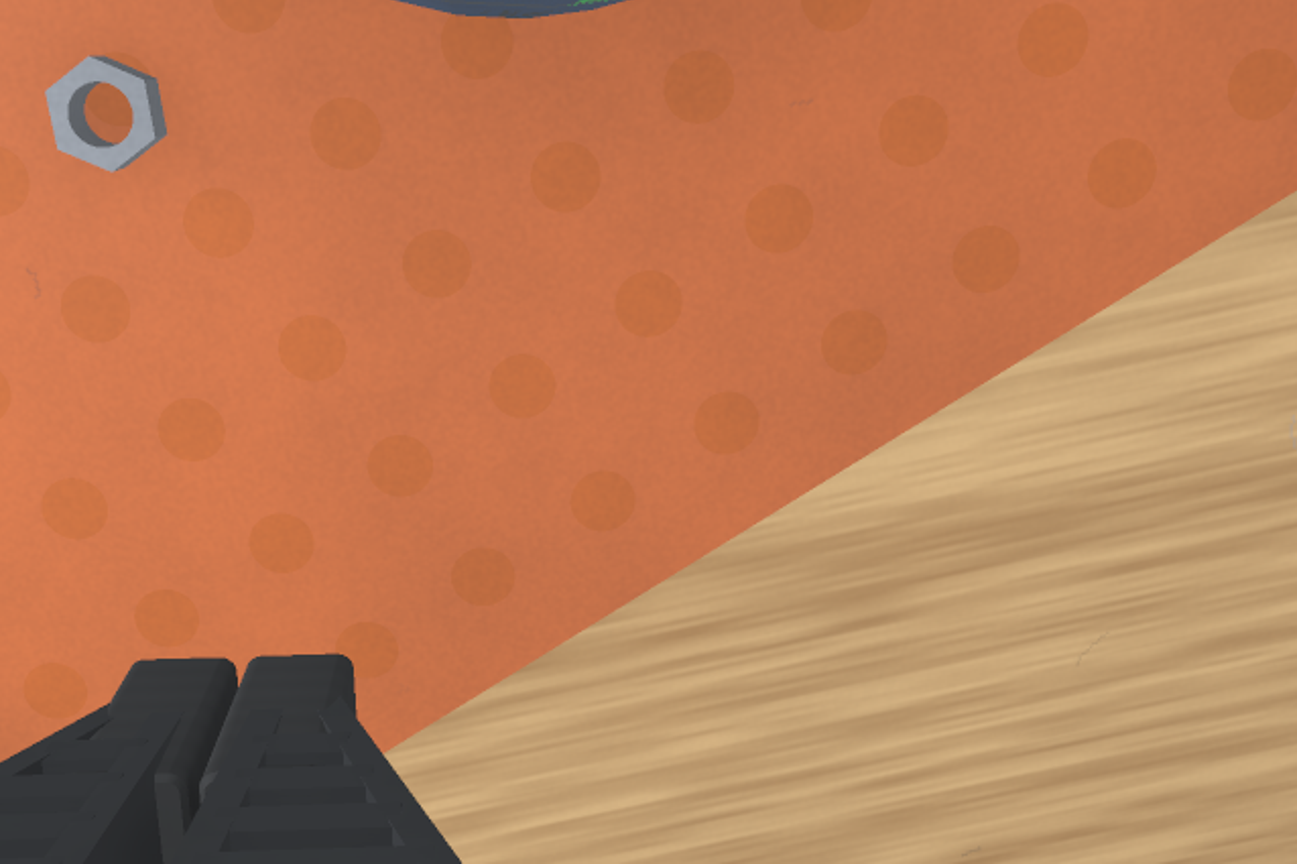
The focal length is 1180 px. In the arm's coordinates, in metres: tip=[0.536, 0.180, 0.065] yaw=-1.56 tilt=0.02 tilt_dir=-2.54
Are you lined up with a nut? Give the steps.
Nut: pixel (78, 129)
Spot straight below the gripper: (285, 595)
Offset right in the image ~ -0.015 m
Offset up in the image ~ 0.053 m
Image right, in the arm's axes = (cos(yaw), sin(yaw)) = (cos(-1.56), sin(-1.56)) = (0.011, -1.000)
Image up, in the arm's axes = (-sin(yaw), cos(yaw)) = (1.000, 0.011)
Move = offset right * image right + offset up * image up = -0.015 * (0.011, -1.000) + 0.053 * (1.000, 0.011) = (0.053, 0.016) m
Target = tip + move = (0.536, 0.180) + (0.053, 0.016) = (0.589, 0.196) m
Distance to move = sqrt(0.053**2 + 0.016**2) = 0.055 m
Lined up (within 0.02 m)? 0.055 >= 0.02, so no
